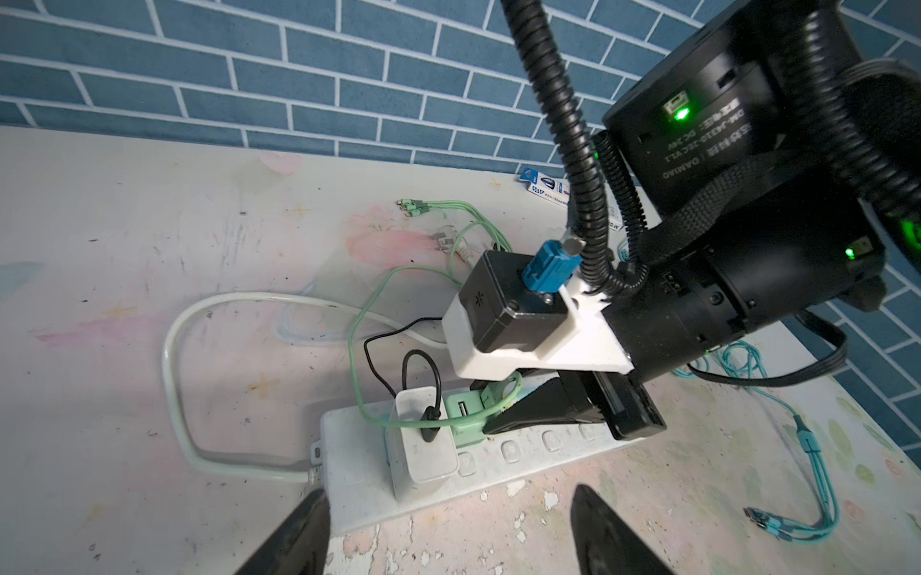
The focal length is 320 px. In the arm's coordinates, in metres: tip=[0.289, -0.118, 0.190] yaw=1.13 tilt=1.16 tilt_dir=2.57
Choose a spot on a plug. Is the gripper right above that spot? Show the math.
Plug: pixel (433, 414)
Where the gripper would land: (369, 555)
Offset right in the picture ≈ 0.018 m
Offset up in the picture ≈ 0.060 m
Picture right, in the arm's axes = (cos(yaw), sin(yaw)) = (cos(1.13), sin(1.13)) = (0.427, 0.904)
Picture up, in the arm's axes = (-sin(yaw), cos(yaw)) = (-0.904, 0.427)
Move = offset right × picture right + offset up × picture up = 0.018 × (0.427, 0.904) + 0.060 × (-0.904, 0.427) = (-0.047, 0.042) m
New position = tip + move = (0.289, -0.118) + (-0.047, 0.042) = (0.242, -0.076) m
Distance to move = √((-0.047)² + 0.042²) = 0.063 m
Lined up (within 0.02 m)? 0.063 ≥ 0.02, so no
